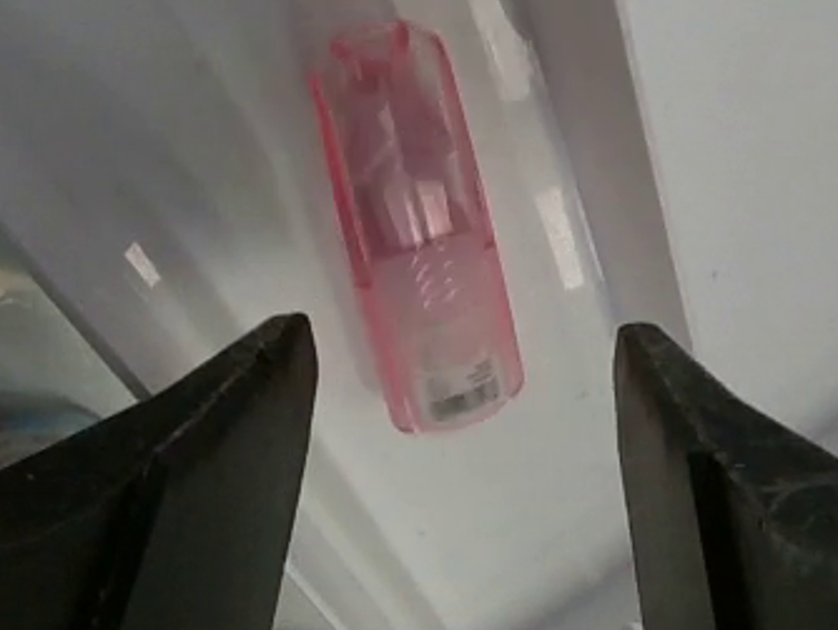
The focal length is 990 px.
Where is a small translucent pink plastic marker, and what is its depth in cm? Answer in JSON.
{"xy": [405, 181], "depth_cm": 15.4}
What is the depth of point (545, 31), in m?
0.17
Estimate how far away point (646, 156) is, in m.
0.17
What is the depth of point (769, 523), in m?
0.07
